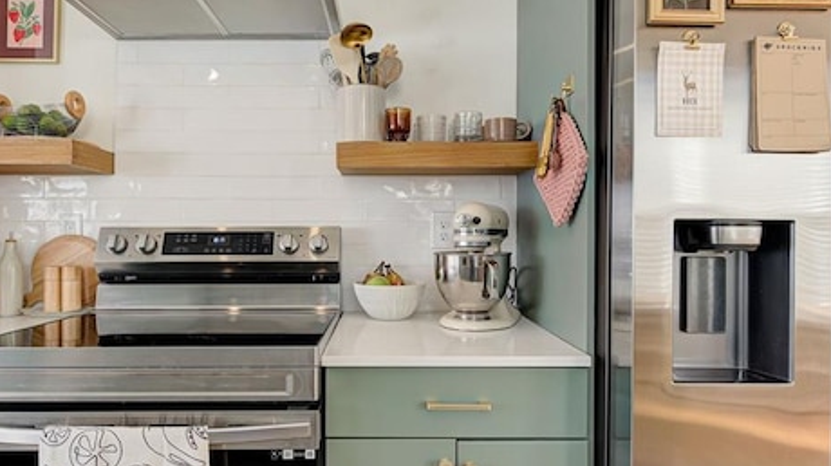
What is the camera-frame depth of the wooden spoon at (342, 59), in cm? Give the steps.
Edges: (339, 33), (355, 84)
Real span parallel to the image plane ≈ 16.7 cm
Apparent span = √((355 - 339)² + (84 - 33)²) = 53 px
Focal length ≈ 630 px
Depth = focal length · real span / apparent span = 630 · 16.7 / 53 = 198.5 cm
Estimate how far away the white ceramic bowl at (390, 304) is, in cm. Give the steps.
Edges: (354, 295), (420, 296)
Real span parallel to the image plane ≈ 20.4 cm
Apparent span = √((420 - 354)² + (296 - 295)²) = 66 px
Depth = focal length · real span / apparent span = 630 · 20.4 / 66 = 194.7 cm
